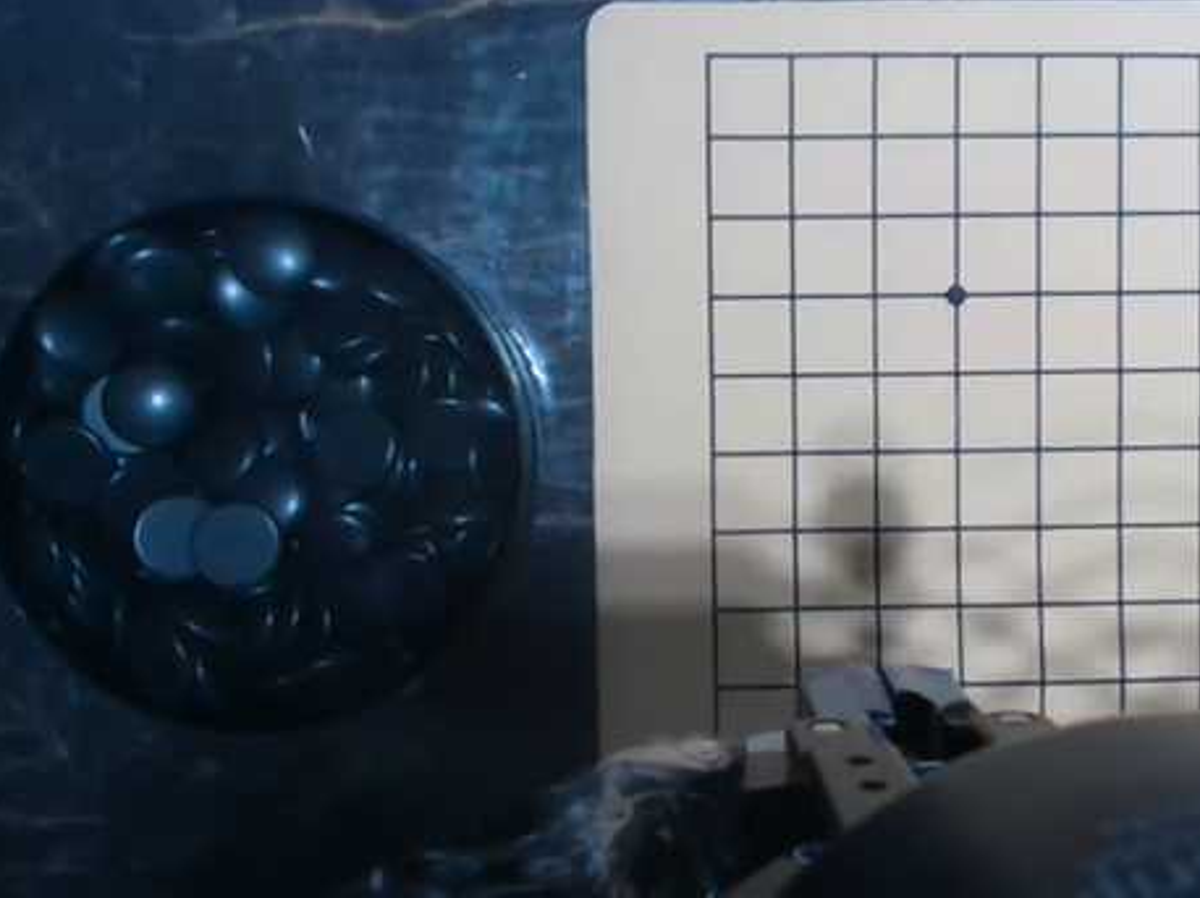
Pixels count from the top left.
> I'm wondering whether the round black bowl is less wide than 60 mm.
Nope
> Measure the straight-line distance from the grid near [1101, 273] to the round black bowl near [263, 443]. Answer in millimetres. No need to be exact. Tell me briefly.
The distance is about 235 mm.
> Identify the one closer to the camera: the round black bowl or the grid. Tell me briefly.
It's the round black bowl.
